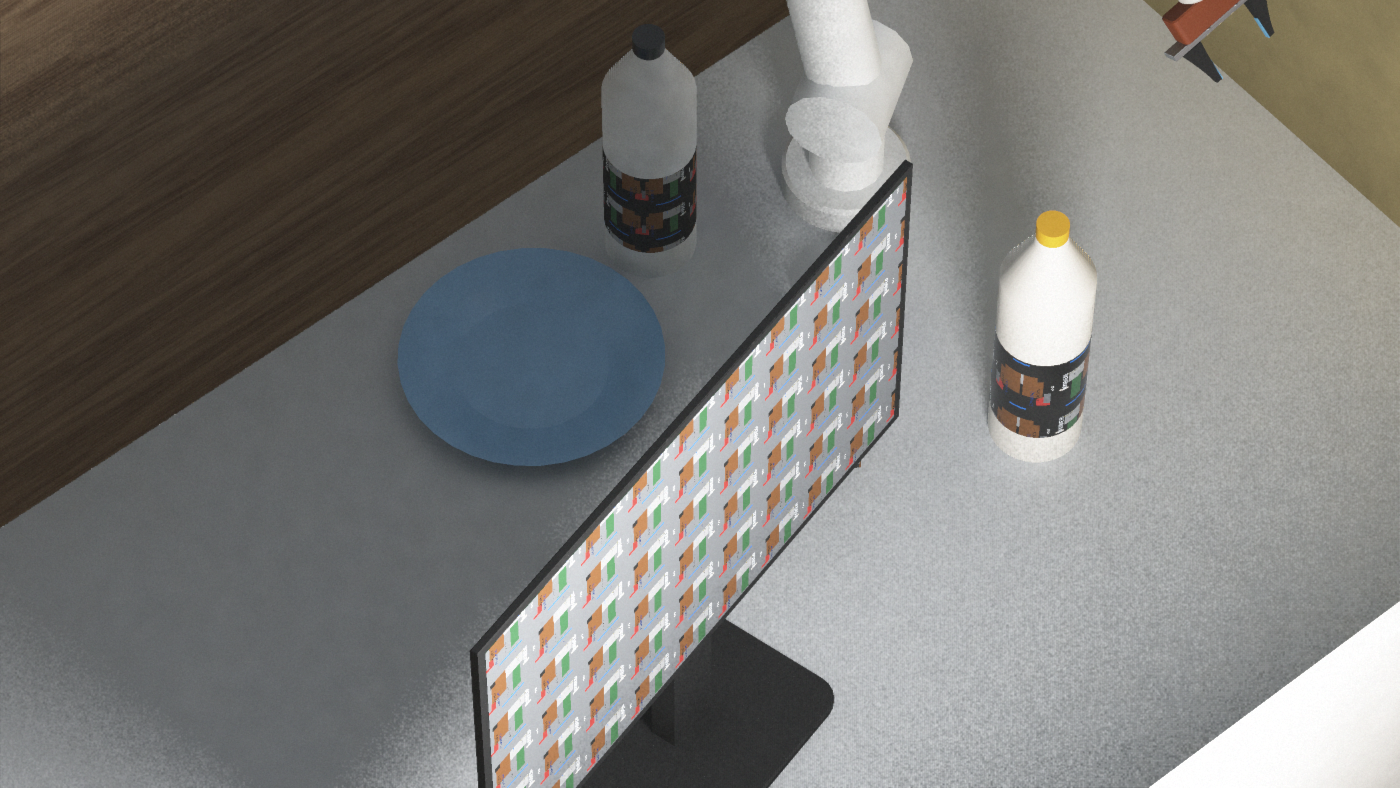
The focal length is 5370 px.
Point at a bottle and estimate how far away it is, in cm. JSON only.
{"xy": [649, 158], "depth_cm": 496.5}
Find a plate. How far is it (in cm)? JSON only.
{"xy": [531, 356], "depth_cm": 505.9}
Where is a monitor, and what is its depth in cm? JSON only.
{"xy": [692, 546], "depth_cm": 455.0}
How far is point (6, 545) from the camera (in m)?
4.941
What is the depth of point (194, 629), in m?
4.889
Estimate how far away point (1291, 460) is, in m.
4.998
